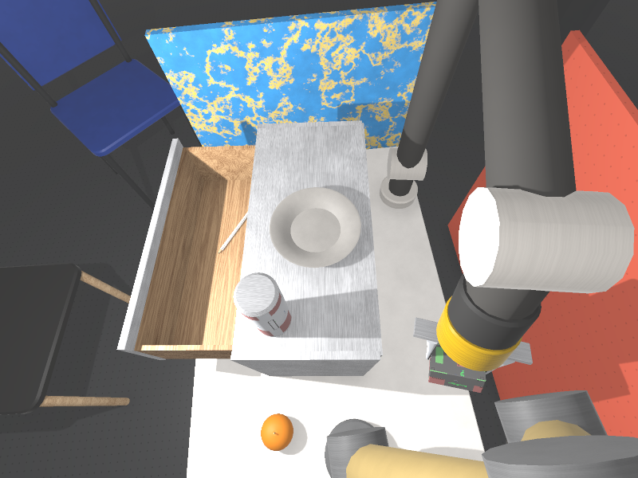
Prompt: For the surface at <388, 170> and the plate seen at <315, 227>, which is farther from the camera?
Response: the surface at <388, 170>

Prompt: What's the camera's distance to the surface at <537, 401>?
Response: ~34.6 cm

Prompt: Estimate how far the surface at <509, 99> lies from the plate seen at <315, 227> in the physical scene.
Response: ~34.7 cm

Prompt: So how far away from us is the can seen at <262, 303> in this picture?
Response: ~37.1 cm

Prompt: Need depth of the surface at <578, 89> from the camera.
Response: ~75.5 cm

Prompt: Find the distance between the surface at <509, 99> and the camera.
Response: ~26.6 cm

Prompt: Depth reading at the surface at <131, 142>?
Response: ~192.8 cm

